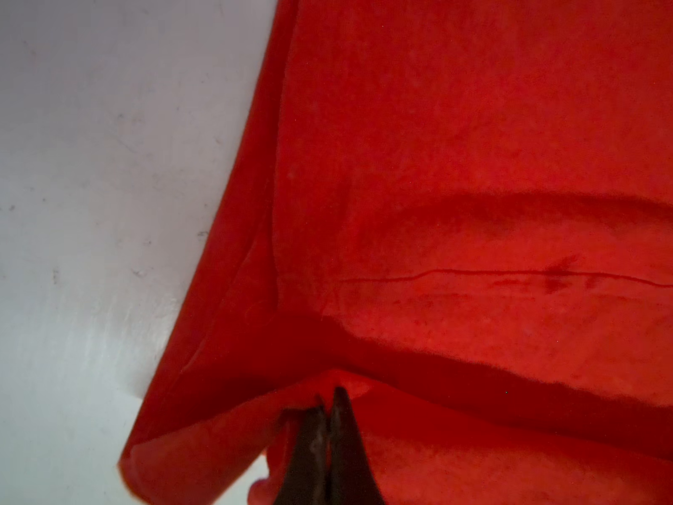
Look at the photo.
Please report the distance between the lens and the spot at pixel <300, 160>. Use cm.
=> 9.8 centimetres
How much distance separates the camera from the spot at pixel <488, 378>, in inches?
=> 5.2 inches
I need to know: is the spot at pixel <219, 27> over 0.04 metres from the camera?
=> yes
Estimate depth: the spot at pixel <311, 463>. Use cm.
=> 6.5 centimetres
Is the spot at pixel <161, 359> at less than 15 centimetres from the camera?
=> yes
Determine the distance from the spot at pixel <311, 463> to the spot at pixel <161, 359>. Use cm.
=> 7.6 centimetres
